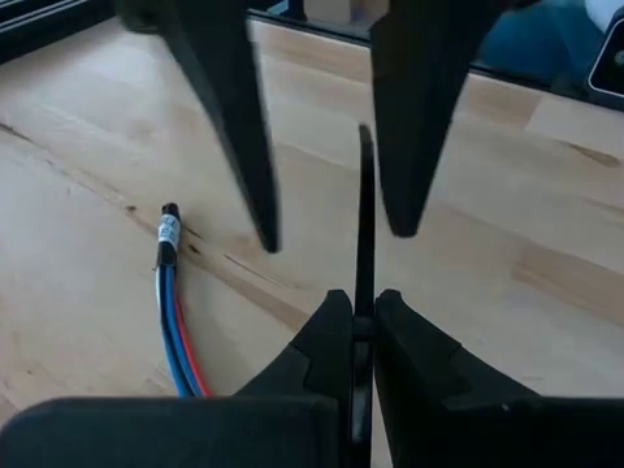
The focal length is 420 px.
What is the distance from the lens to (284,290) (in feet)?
0.594

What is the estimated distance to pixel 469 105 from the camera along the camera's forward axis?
272 millimetres

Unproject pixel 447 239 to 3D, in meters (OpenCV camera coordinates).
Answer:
(0.064, 0.003, 0.195)

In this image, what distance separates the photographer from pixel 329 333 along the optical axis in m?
0.078

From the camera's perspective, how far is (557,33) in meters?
0.618

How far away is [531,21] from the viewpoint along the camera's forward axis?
629 millimetres

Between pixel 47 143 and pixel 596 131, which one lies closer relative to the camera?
pixel 596 131

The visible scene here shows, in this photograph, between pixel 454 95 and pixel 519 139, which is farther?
pixel 519 139

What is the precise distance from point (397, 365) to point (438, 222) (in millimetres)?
138

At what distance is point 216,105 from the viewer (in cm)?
9.9

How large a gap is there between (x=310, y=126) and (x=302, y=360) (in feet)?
0.707

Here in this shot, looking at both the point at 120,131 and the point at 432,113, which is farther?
the point at 120,131

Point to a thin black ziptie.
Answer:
(364, 222)

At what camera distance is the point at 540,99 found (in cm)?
27.3

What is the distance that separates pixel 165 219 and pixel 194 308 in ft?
0.175

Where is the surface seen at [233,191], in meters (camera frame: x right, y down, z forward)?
(-0.042, -0.022, 0.226)

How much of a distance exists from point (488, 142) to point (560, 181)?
1.84 inches

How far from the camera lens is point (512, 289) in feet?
0.571
